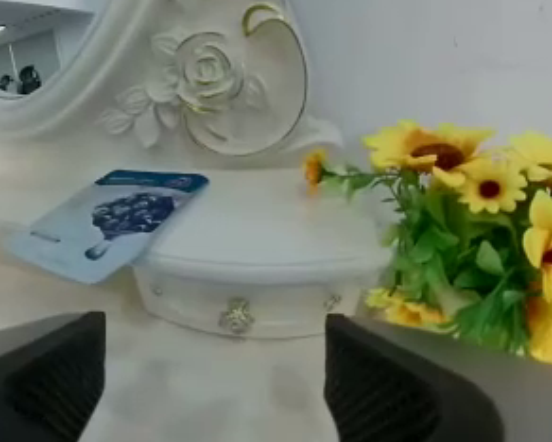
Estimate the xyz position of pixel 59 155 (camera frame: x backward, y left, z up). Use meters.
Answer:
(-0.259, 0.244, 0.069)

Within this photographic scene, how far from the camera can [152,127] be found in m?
0.248

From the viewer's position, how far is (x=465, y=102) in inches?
10.13

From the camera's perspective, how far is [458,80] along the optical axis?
0.803 feet

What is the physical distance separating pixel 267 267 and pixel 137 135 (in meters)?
0.194

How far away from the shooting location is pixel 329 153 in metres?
0.261

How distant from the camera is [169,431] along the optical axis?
16.1cm

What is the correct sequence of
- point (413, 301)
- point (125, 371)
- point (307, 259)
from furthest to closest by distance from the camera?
point (125, 371), point (307, 259), point (413, 301)

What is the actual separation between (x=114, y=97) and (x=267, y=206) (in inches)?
7.24

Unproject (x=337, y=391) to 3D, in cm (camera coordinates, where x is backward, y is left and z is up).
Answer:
(-9.0, -2.1, -5.6)

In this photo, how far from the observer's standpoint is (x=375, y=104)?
252mm

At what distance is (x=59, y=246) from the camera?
15.8 cm

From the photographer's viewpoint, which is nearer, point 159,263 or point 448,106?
point 159,263

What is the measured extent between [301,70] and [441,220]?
0.154 metres

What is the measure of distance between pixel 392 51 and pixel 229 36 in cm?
14.5

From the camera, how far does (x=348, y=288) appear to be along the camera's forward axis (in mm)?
196

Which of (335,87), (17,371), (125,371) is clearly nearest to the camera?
(17,371)

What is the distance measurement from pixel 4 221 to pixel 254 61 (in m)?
0.262

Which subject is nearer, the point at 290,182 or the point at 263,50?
the point at 263,50

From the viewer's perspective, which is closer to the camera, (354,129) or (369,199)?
(369,199)

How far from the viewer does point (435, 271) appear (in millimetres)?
149

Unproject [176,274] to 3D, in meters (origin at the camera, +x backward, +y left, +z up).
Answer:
(-0.166, 0.059, -0.034)

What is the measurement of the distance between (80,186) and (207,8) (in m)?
0.211
